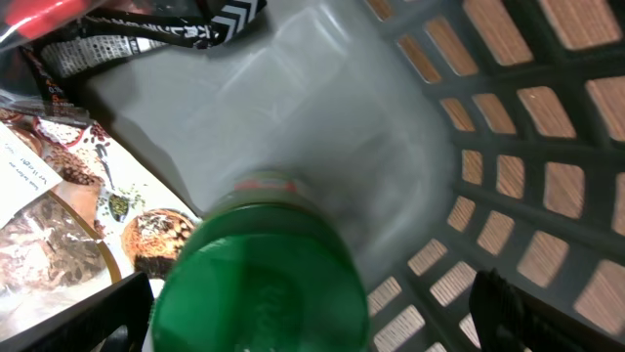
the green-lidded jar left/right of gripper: left
